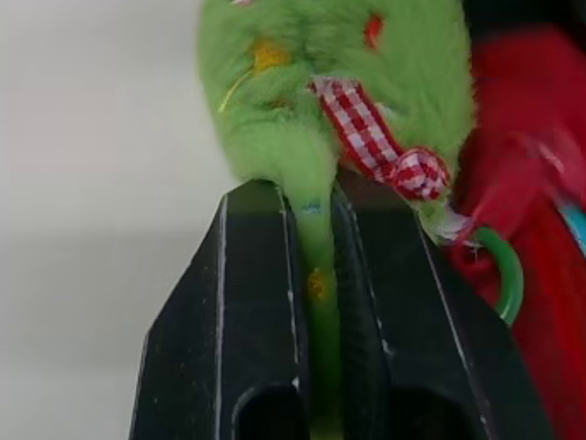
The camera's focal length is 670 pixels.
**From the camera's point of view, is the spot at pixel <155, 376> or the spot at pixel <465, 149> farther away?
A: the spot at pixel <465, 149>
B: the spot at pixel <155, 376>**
A: the spot at pixel <465, 149>

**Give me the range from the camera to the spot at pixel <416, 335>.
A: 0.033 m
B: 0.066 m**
B: 0.066 m

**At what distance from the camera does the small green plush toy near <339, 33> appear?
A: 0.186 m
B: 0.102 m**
B: 0.102 m

